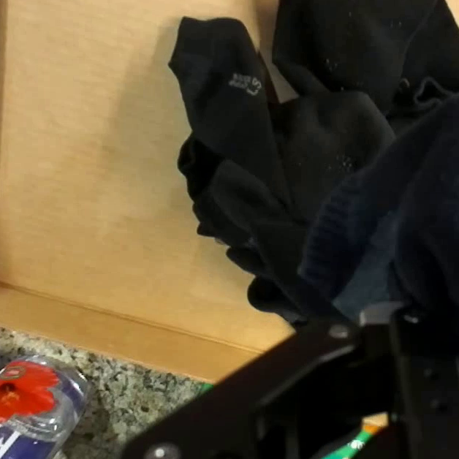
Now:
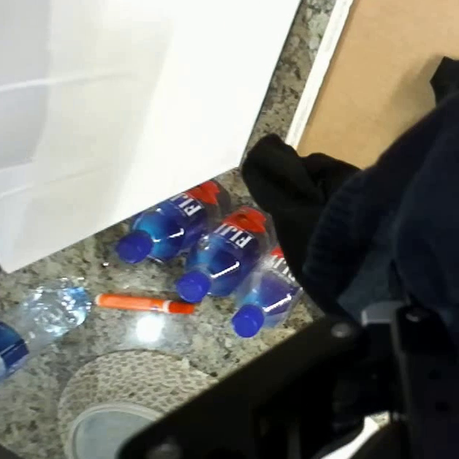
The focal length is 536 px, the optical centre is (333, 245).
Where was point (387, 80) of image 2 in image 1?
[102, 75]
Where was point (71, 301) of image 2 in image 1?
out of view
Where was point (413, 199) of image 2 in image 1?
moved
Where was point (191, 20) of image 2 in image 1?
out of view
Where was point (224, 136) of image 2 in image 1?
out of view
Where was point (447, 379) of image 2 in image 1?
on the gripper
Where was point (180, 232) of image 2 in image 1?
out of view
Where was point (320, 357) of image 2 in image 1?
on the gripper
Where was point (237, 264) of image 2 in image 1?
out of view
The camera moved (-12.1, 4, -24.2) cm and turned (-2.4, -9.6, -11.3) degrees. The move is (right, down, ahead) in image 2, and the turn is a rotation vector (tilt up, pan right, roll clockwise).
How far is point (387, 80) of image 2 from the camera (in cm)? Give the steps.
Match in image 1: (102, 75)
Lens distortion: small
Without the rotation = (102, 75) rotated by (2.4, 9.6, 11.3) degrees = (237, 27)
Parallax in x = 237 - 387 = -150 px
Pixels from centre = 237 - 333 = -96 px
Depth = (focal length * move right - pixels from centre * move ahead) / parallax = (536 * (-12.1) - (-96) * (-24.2)) / (-150) = (-6485.6 - 2323.2) / (-150) = -8808.8 / (-150) = 58.7 cm
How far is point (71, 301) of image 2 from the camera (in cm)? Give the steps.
Match in image 1: out of view, so can't triangulate
Estimated depth ~ 64.3 cm
